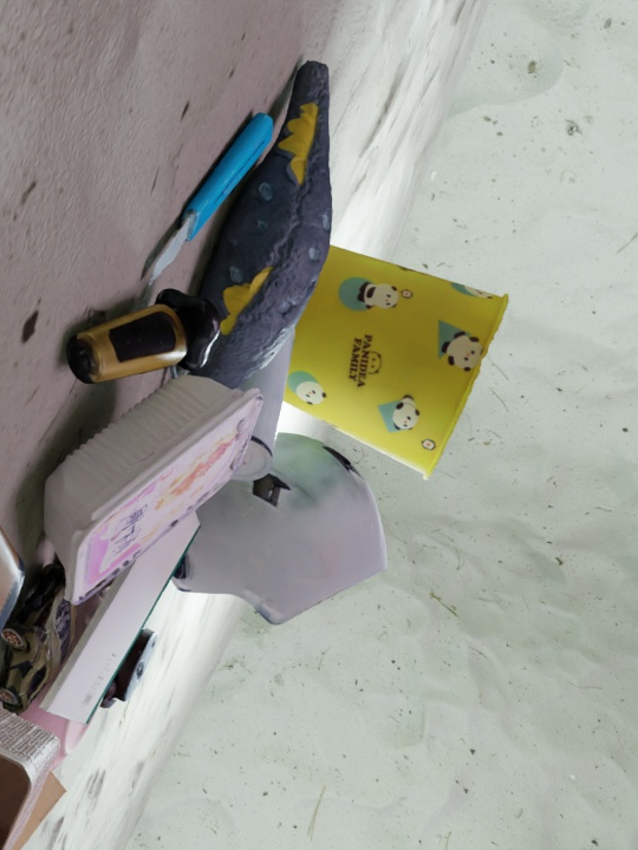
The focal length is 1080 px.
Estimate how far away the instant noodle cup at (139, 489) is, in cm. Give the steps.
Edges: (56, 556), (256, 391)
True span across the view ≈ 18.2 cm
Span in the image = sqrt((256 - 56)^2 + (556 - 391)^2) = 259 px
Distance = focal length * true span / span in the image = 1080 * 18.2 / 259 = 75.9 cm
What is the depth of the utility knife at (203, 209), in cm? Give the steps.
Edges: (271, 116), (147, 282)
True span across the view ≈ 15.3 cm
Span in the image = sqrt((271 - 147)^2 + (282 - 116)^2) = 207 px
Distance = focal length * true span / span in the image = 1080 * 15.3 / 207 = 79.8 cm
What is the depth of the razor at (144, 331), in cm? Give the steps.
Edges: (65, 344), (219, 325)
True span across the view ≈ 10.2 cm
Span in the image = sqrt((219 - 65)^2 + (344 - 325)^2) = 155 px
Distance = focal length * true span / span in the image = 1080 * 10.2 / 155 = 71.1 cm
